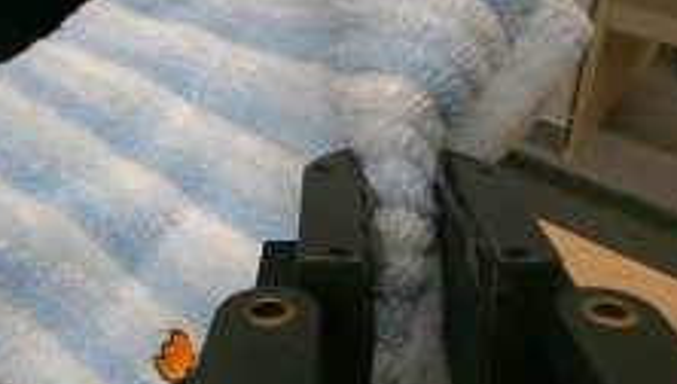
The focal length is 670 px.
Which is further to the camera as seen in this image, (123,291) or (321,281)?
(123,291)

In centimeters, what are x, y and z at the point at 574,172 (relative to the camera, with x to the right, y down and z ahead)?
(53.3, -4.5, 149.3)

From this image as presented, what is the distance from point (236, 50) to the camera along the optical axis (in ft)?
0.505

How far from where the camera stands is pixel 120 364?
10.2 cm

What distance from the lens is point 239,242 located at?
114 mm

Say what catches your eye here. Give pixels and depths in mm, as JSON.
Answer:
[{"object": "towel", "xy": [199, 178], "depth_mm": 126}]

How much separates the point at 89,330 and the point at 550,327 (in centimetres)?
7.3

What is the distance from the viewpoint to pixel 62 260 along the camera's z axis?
116 millimetres

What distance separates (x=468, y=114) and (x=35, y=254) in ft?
0.264

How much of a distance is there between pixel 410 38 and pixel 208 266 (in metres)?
0.052

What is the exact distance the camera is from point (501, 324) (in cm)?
7.5

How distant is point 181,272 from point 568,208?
141.6 cm

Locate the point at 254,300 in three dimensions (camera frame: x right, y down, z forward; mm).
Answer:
(-9, 11, 71)

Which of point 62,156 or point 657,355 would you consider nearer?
point 657,355

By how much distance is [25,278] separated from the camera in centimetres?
11.3

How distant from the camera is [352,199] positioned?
0.088 meters

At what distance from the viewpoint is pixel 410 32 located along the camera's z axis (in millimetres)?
114

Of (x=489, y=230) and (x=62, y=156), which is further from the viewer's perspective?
(x=62, y=156)
